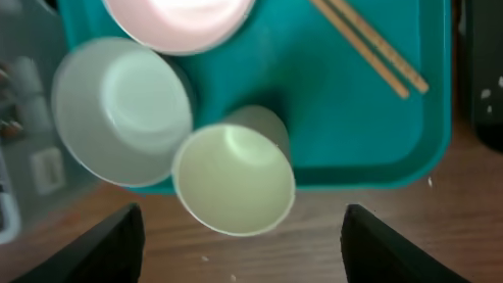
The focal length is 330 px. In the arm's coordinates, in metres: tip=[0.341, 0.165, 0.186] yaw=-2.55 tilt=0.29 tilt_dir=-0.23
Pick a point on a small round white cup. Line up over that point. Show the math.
Small round white cup: at (235, 180)
Where the gripper would land: (287, 93)
Error right in the image ≈ -0.033 m
Error up in the image ≈ -0.057 m
Image right, in the arm's axes = (cos(yaw), sin(yaw)) = (cos(-2.55), sin(-2.55)) = (-0.830, -0.558)
Image up, in the arm's axes = (-sin(yaw), cos(yaw)) = (0.558, -0.830)
Move = error right * image right + error up * image up = -0.033 * (-0.830, -0.558) + (-0.057) * (0.558, -0.830) = (-0.004, 0.066) m
Goal = tip + move = (0.341, 0.165) + (-0.004, 0.066) = (0.337, 0.231) m
Distance to move = sqrt((-0.004)^2 + 0.066^2) = 0.066 m
Lined up already (within 0.02 m)? 0.066 >= 0.02, so no
